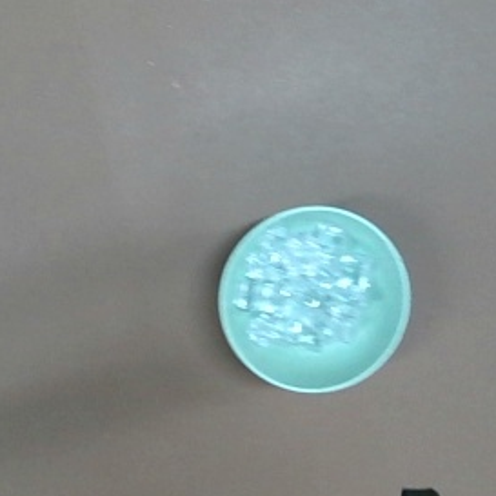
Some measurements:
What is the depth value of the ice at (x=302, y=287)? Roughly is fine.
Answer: About 21 in.
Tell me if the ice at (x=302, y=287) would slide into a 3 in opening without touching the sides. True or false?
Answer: False.
